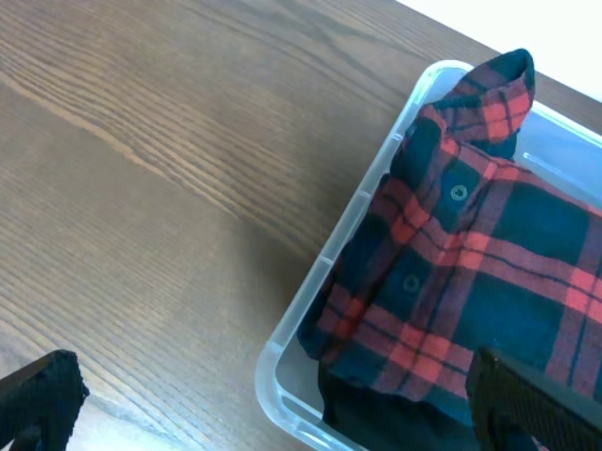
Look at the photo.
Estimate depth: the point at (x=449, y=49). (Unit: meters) Estimated at 0.496 m.
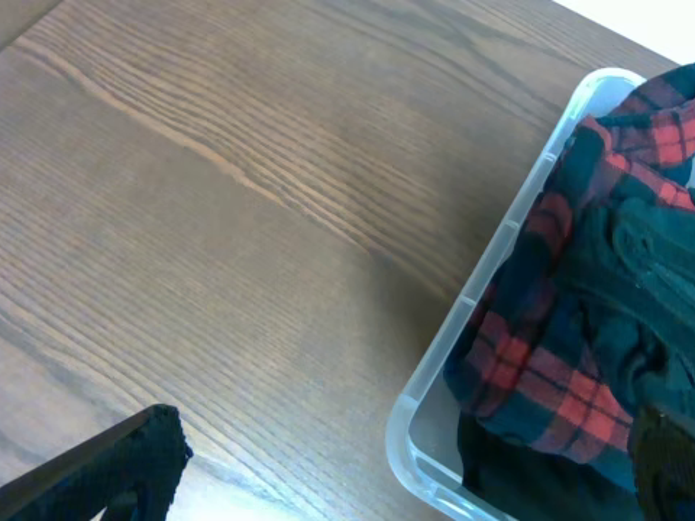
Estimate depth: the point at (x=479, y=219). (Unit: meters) Estimated at 0.390 m.
